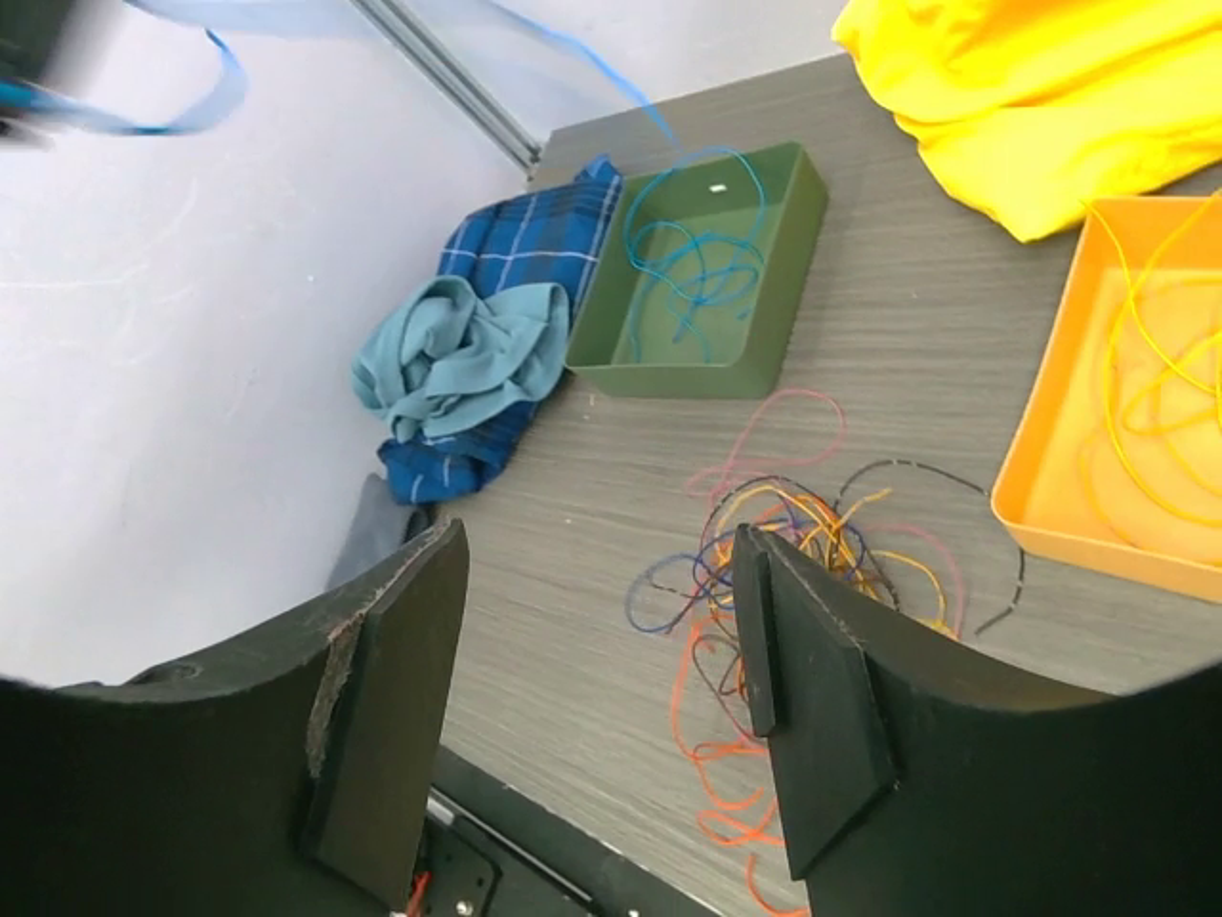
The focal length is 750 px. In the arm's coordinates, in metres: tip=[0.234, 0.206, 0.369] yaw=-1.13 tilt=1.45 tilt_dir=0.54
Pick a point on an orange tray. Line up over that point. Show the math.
Orange tray: at (1062, 457)
Going straight down, the gripper lands at: (1009, 773)
Gap right in the image ~ 0.072 m
Gap up in the image ~ 0.166 m
Image right, in the arm's axes = (cos(yaw), sin(yaw)) = (cos(-1.13), sin(-1.13)) = (0.427, -0.904)
Image up, in the arm's axes = (-sin(yaw), cos(yaw)) = (0.904, 0.427)
Move = gap right * image right + gap up * image up = 0.072 * (0.427, -0.904) + 0.166 * (0.904, 0.427) = (0.181, 0.006) m
Goal = tip + move = (0.234, 0.206) + (0.181, 0.006) = (0.415, 0.212) m
Length of the move = sqrt(0.181**2 + 0.006**2) = 0.181 m
Lined up before the move (within 0.02 m)? 0.181 >= 0.02, so no
